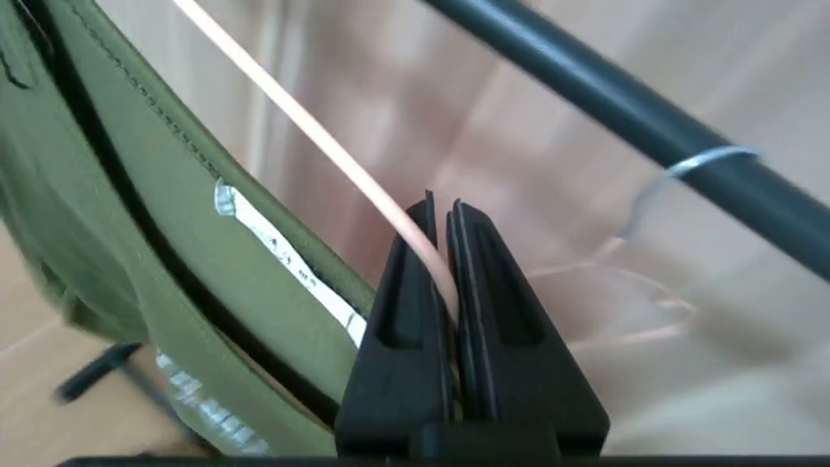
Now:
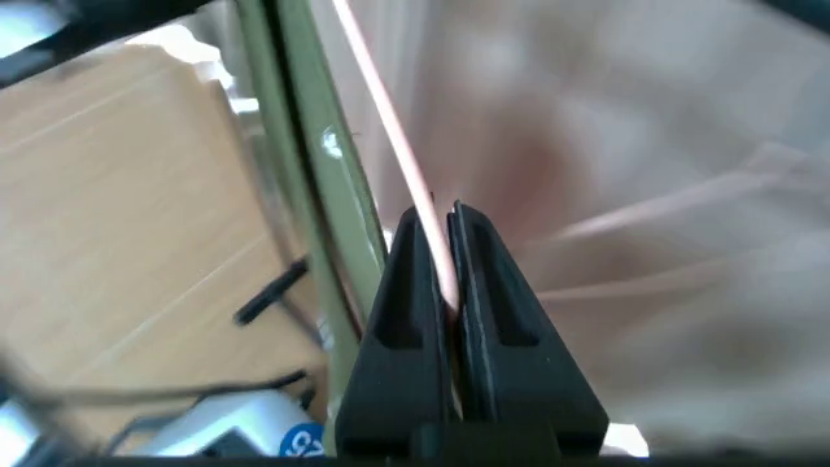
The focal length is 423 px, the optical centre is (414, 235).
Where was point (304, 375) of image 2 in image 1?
[149, 457]
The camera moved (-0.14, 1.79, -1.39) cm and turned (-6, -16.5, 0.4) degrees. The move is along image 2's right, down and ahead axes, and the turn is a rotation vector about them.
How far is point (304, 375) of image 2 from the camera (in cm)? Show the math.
Same point in image 1: (149, 457)
Lens distortion: small
With the camera's turn undone = (149, 457) rotated by (6, 16.5, -0.4) degrees = (305, 382)
Disparity in y = 382 - 375 = 7 px, too small to triangulate
Estimated depth: about 107.0 cm
